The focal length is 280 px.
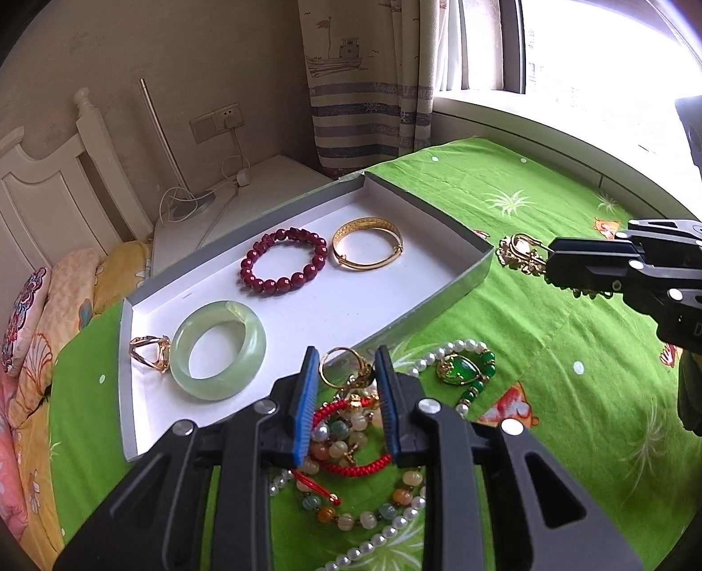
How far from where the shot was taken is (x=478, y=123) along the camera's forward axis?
16.75 inches

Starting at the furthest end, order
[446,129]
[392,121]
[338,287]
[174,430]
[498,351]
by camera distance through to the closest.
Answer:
[392,121]
[446,129]
[338,287]
[498,351]
[174,430]

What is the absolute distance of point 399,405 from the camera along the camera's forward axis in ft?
0.26

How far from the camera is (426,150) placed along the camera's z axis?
365 millimetres

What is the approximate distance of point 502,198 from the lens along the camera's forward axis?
10.76 inches

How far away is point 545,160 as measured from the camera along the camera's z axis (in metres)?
0.34

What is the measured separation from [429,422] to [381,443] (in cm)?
7.6

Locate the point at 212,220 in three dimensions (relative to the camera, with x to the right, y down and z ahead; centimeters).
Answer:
(-35.7, -16.7, 63.3)

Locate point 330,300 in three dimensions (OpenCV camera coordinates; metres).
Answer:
(-0.015, 0.011, 0.205)

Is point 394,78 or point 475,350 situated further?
point 394,78

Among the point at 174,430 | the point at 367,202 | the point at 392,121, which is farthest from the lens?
the point at 392,121

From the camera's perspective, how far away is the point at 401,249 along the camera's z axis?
0.22 m

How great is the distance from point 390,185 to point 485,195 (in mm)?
120

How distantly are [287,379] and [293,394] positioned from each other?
0.036 ft

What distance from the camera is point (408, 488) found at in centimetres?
11.0

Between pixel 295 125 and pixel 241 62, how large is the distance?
319 millimetres

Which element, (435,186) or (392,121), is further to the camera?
(392,121)

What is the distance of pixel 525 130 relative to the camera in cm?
34.9

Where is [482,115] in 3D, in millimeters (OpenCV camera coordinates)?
(250, -322, 405)

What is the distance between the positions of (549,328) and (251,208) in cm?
65.4

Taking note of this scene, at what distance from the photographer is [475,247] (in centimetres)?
19.3

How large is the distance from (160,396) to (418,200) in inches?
10.66

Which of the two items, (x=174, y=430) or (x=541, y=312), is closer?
(x=174, y=430)
